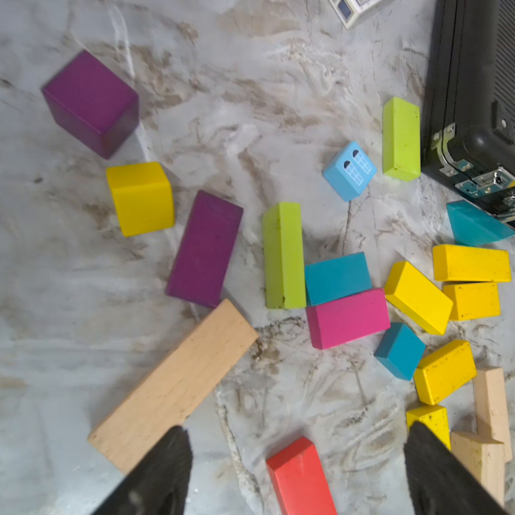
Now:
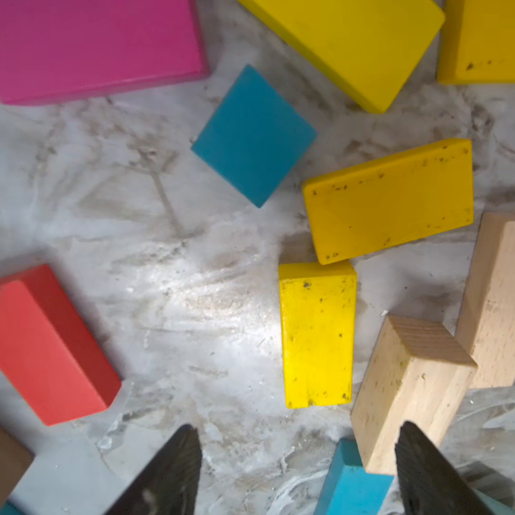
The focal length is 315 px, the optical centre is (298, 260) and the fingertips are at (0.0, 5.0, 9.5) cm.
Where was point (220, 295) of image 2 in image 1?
[381, 437]
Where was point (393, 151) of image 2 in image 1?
[438, 347]
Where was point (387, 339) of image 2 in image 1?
[459, 444]
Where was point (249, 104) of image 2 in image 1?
[402, 336]
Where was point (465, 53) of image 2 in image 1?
[459, 312]
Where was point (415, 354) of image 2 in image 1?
[482, 443]
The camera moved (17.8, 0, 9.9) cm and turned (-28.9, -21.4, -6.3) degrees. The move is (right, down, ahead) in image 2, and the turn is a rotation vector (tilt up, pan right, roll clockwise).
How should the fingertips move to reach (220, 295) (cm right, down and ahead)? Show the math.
Match in image 1: (381, 437)
Lens distortion: small
With the camera's turn undone = (381, 437) rotated by (28.9, 21.4, 6.3) degrees = (491, 288)
Shift in x = 491 - 220 = 271 px
Pixels from centre = 491 - 298 = 193 px
Depth = (focal length × move right - pixels from centre × move ahead) / shift = (315 × 17.8 - 193 × 9.9) / 271 = (5607 - 1910.7) / 271 = 3696.3 / 271 = 13.6 cm
Right of the camera = (x - centre x) × depth / focal length = (220 - 298) × 13.6 / 315 = -3.4 cm
Down from the camera = (y - centre y) × depth / focal length = (295 - 260) × 13.6 / 315 = 1.5 cm
Offset = (right, down, depth) - fingertips = (-3.4, 1.5, 13.6) - (0.0, 5.0, 9.5) = (-3.4, -3.5, 4.1) cm
Between the fingers? no
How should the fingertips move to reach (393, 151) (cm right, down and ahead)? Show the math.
Match in image 1: (438, 347)
Lens distortion: small
With the camera's turn undone = (438, 347) rotated by (28.9, 21.4, 6.3) degrees = (606, 211)
Shift in x = 606 - 393 = 213 px
Pixels from centre = 606 - 298 = 308 px
Depth = (focal length × move right - pixels from centre × move ahead) / shift = (315 × 17.8 - 308 × 9.9) / 213 = (5607 - 3049.2) / 213 = 2557.8 / 213 = 12.0 cm
Right of the camera ≈ 3.6 cm
Down from the camera ≈ -3.9 cm
Offset = (right, down, depth) - fingertips = (3.6, -3.9, 12.0) - (0.0, 5.0, 9.5) = (3.6, -8.9, 2.5) cm
Between the fingers? no
